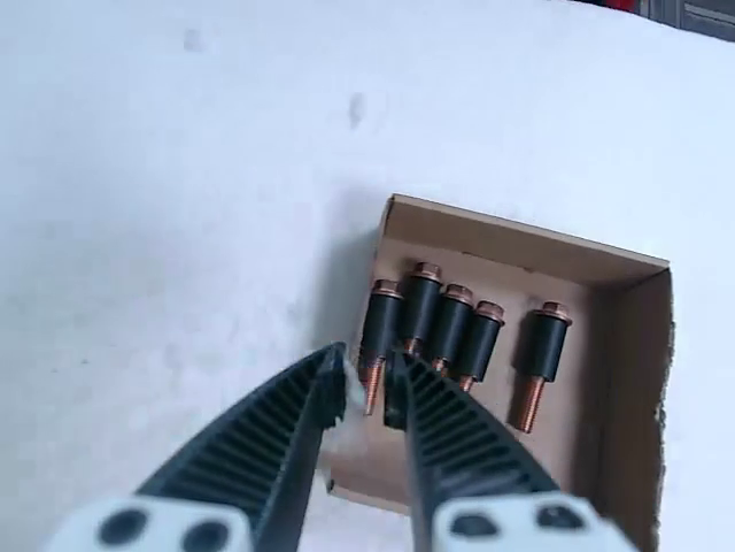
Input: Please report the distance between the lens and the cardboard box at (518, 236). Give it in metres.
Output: Approximately 0.261 m.
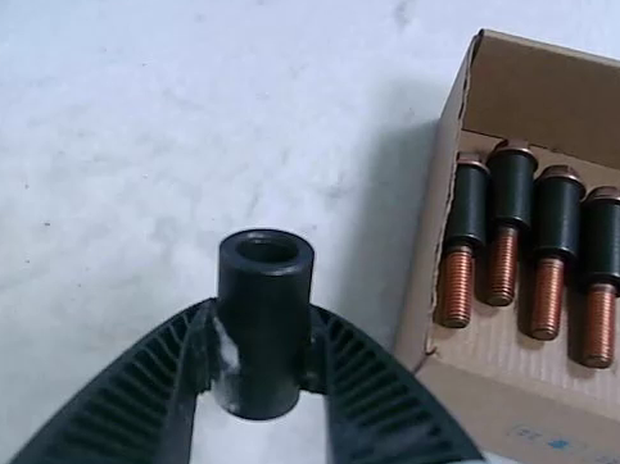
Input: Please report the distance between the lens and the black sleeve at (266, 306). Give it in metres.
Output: Approximately 0.110 m.
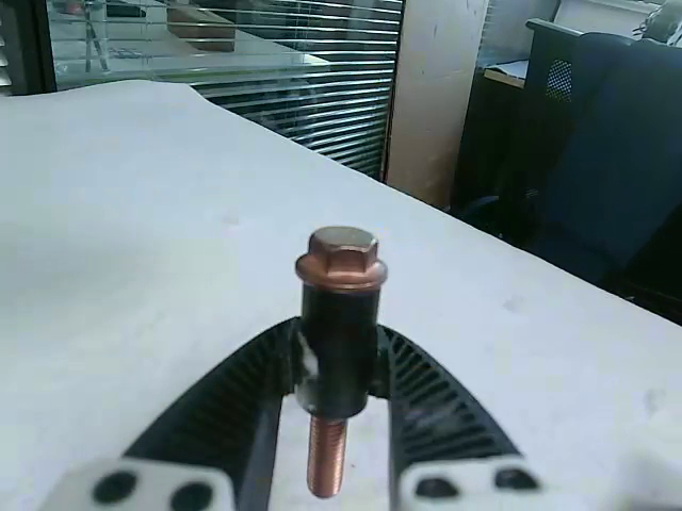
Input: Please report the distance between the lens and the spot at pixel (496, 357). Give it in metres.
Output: Approximately 0.327 m.
